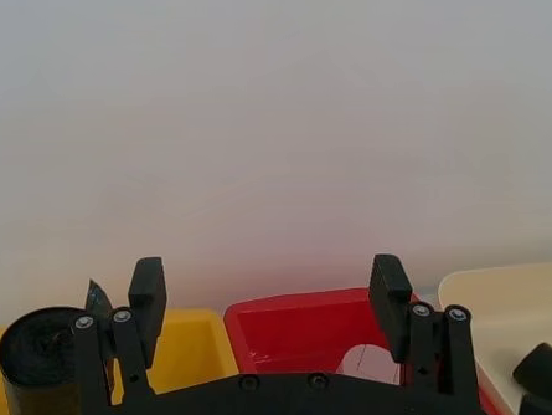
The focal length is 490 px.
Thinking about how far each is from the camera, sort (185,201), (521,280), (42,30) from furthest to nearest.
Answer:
(521,280)
(185,201)
(42,30)

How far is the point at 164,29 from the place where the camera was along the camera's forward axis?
1.063ft

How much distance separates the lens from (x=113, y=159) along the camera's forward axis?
0.37 meters

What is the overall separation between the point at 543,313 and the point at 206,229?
0.42m

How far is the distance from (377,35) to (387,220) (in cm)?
17.9

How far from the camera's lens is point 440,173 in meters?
0.46

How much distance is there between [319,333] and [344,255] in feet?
0.26

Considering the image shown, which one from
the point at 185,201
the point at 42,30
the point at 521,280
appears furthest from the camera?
the point at 521,280

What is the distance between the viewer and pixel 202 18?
12.80 inches

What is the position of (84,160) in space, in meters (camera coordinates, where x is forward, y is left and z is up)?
(0.362, 0.143, 0.035)

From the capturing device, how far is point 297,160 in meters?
0.40

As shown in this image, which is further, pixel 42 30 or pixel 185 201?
pixel 185 201

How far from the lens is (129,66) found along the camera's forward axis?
332mm

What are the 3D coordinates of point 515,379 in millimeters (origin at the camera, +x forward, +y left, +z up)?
(493, -244, -175)

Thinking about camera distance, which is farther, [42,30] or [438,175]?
[438,175]

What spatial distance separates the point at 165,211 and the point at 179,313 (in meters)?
0.09

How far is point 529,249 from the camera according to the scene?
56.8cm

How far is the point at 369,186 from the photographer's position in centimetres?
44.0

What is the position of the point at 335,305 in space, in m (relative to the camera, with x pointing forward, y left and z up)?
(0.443, -0.054, -0.089)

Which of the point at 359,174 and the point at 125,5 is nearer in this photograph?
the point at 125,5

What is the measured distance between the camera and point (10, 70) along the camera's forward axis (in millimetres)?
316

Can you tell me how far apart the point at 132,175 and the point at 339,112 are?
0.554 feet

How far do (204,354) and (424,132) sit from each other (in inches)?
10.47
